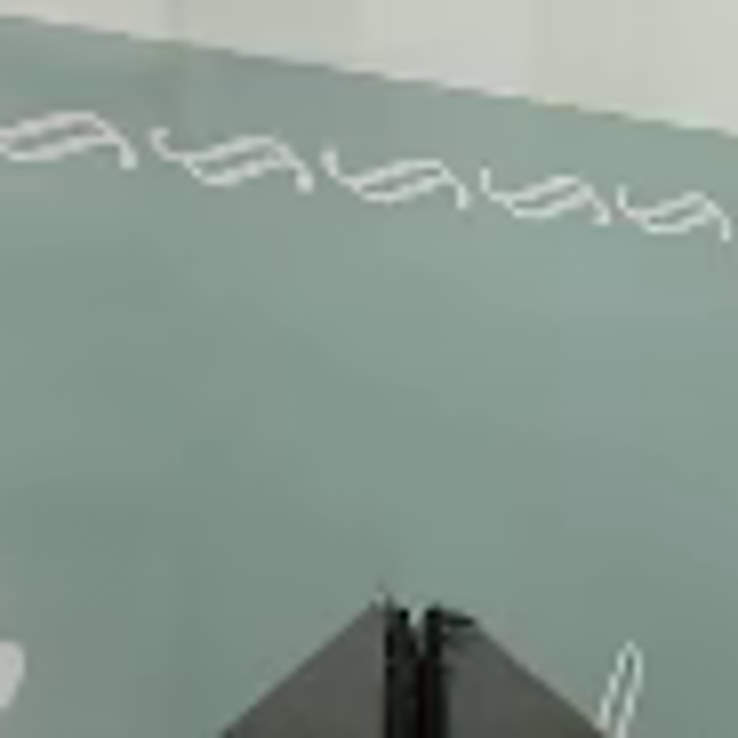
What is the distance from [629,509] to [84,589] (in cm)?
11.8

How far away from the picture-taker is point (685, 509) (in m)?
0.391

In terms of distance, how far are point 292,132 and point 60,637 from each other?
0.097m

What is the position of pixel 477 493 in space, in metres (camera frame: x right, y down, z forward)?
(0.020, 0.023, 0.361)

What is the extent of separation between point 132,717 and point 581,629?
0.097 meters

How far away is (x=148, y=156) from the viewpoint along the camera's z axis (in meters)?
0.326

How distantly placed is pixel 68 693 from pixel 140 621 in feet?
0.056

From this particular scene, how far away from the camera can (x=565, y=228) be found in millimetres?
376

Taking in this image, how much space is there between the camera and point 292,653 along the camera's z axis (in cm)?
33.8

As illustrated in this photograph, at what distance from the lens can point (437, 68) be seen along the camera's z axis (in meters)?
0.360

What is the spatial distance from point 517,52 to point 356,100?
3.9cm

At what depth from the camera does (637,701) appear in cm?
38.1

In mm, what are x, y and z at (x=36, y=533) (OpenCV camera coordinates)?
(-53, 26, 312)

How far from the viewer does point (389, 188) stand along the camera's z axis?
35.3 centimetres

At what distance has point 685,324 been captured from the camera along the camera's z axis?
1.289 ft

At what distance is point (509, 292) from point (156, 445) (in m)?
0.080

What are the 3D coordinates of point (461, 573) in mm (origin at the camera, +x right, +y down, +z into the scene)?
(17, 38, 358)

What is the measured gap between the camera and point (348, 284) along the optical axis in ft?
1.139
